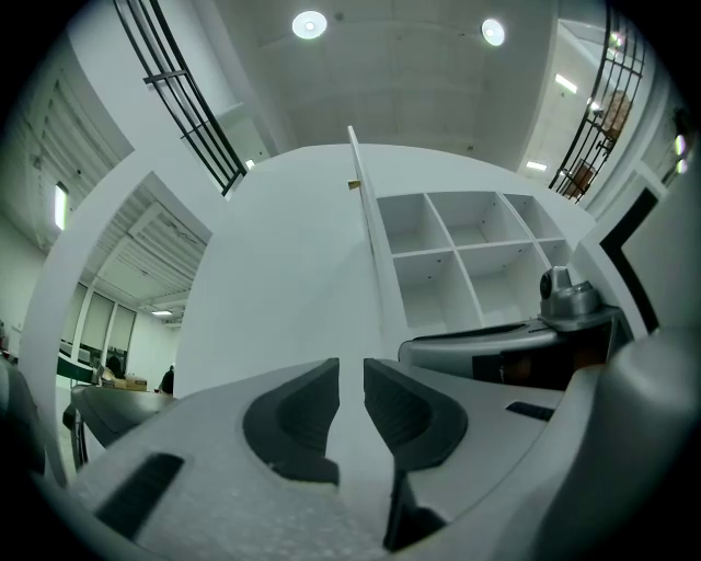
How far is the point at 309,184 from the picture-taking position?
126.0cm

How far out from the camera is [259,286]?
84.6 cm

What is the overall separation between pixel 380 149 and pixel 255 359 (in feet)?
6.627

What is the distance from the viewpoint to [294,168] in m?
1.507

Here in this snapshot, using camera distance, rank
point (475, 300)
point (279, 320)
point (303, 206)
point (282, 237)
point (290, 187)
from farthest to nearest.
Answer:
point (290, 187)
point (303, 206)
point (282, 237)
point (279, 320)
point (475, 300)

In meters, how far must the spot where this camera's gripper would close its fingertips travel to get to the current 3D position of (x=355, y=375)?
0.572

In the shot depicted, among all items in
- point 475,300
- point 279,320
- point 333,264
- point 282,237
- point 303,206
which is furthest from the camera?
point 303,206

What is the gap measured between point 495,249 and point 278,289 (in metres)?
0.977

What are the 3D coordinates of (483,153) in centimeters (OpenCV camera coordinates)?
(351.2, -330.7, 306.0)

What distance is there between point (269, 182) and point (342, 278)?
1.408m

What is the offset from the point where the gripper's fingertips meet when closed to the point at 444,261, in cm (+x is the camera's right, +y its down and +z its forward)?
(32.5, -11.5, 43.7)

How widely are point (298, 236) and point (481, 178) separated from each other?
1.530 m

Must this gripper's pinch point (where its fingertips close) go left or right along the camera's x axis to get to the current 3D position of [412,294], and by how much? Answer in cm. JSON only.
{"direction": "right", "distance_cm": 25.3}

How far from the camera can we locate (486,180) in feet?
3.380

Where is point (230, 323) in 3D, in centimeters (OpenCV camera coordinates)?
(-65.1, 24.6, 76.5)

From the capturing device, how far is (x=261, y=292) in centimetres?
82.7

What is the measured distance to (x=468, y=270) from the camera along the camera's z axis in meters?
0.622

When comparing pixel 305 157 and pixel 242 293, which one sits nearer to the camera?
pixel 242 293

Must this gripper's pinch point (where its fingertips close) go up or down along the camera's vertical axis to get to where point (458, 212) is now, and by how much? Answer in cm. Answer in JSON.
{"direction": "up", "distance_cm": 39.5}

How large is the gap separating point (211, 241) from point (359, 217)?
49.68 inches

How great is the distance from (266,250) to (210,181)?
3.633 feet

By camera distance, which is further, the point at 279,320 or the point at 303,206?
the point at 303,206

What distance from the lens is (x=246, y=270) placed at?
0.918 m

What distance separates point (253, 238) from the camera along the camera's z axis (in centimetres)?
105.1

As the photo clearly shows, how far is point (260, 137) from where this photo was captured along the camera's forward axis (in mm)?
2509

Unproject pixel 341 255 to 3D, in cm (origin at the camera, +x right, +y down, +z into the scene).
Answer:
(-5.1, -11.7, 85.1)

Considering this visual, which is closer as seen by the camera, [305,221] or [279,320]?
[279,320]
